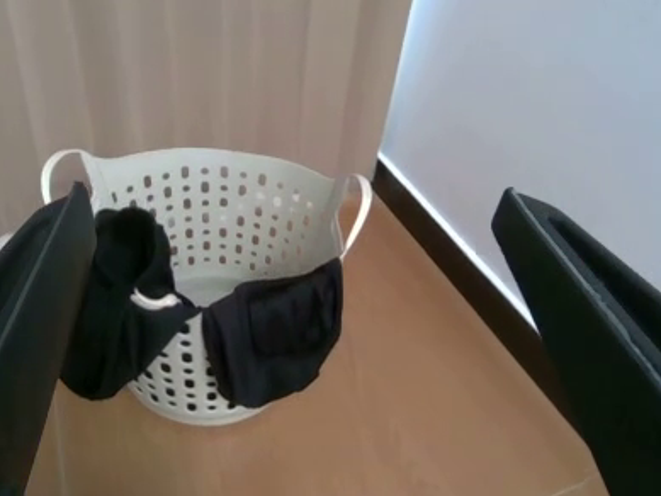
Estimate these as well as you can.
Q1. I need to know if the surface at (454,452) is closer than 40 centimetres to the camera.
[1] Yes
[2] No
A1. 2

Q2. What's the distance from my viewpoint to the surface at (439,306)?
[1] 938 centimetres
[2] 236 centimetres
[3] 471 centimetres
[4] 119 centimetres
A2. 4

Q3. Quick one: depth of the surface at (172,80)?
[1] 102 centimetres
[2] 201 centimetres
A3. 1

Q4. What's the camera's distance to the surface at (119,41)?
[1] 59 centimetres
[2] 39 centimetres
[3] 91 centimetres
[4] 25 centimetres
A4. 3

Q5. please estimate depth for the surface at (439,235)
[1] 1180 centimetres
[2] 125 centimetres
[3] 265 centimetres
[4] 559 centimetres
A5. 2

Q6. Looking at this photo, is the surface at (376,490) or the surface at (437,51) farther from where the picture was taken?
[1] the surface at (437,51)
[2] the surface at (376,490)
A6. 1

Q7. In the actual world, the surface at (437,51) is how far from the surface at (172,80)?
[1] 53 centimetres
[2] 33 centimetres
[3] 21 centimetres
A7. 1

